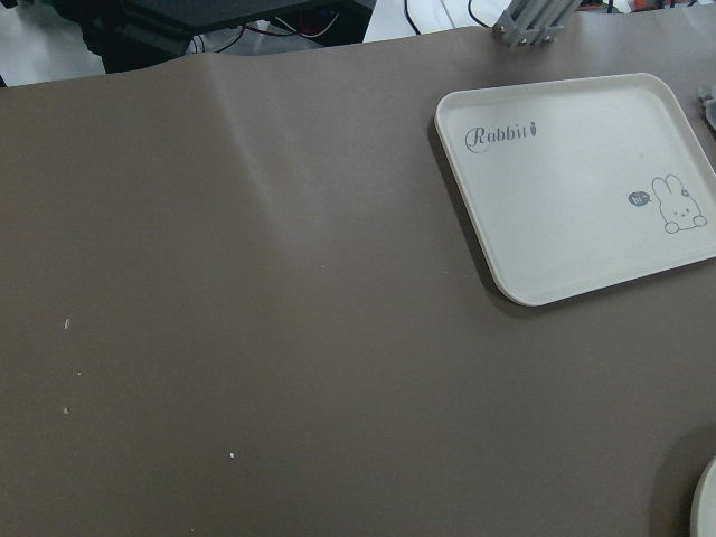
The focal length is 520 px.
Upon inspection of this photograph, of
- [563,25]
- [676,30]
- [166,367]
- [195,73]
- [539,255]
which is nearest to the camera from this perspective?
[166,367]

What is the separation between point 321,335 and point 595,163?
0.342m

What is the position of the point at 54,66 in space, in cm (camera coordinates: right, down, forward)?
(-31.4, -21.1, 53.4)

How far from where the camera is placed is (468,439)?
0.410 meters

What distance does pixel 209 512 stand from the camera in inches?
13.72

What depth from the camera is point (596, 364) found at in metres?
0.461

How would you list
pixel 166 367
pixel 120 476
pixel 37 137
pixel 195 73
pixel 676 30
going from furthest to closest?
pixel 676 30, pixel 195 73, pixel 37 137, pixel 166 367, pixel 120 476

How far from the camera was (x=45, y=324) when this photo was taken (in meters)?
0.360

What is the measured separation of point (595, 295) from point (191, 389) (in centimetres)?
36.3

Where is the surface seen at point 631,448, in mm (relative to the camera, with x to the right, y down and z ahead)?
(233, 151, 443)

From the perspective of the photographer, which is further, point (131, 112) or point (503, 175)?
point (503, 175)

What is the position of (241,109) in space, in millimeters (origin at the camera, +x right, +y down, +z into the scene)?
(-102, -141, 452)

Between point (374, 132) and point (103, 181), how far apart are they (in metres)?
0.233

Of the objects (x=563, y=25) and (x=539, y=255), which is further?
(x=563, y=25)

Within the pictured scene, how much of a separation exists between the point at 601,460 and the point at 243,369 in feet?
0.995

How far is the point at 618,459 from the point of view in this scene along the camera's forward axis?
437mm

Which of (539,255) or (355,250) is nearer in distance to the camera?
(355,250)

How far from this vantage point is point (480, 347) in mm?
438

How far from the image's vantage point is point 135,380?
1.191 feet

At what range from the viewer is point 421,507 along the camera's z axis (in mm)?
384

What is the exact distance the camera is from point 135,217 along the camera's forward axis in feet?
1.311

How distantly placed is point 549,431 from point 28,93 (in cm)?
50.0

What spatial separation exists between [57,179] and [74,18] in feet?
0.650
